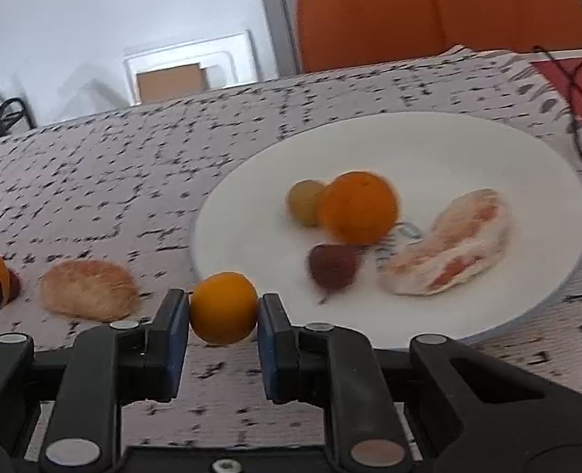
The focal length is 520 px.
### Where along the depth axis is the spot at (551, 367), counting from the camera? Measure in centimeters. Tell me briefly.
The camera sees the spot at (551, 367) at a depth of 20 centimeters.

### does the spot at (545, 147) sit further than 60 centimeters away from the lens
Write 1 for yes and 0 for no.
0

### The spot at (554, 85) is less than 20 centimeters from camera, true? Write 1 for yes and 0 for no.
0

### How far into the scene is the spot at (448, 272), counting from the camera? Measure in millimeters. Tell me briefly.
Looking through the camera, the spot at (448, 272) is about 239 millimeters away.

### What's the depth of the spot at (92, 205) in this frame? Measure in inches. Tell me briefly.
The camera is separated from the spot at (92, 205) by 15 inches.

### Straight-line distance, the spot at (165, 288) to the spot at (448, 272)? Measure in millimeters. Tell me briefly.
The real-world distance between the spot at (165, 288) and the spot at (448, 272) is approximately 158 millimeters.

